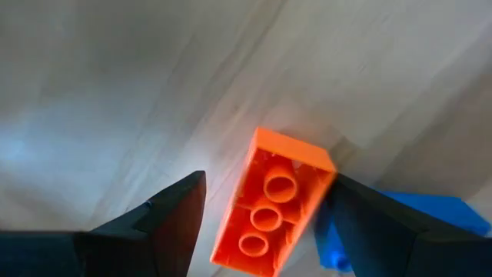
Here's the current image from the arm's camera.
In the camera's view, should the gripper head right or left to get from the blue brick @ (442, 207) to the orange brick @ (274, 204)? Left
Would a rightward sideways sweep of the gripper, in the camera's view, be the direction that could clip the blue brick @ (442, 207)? Yes
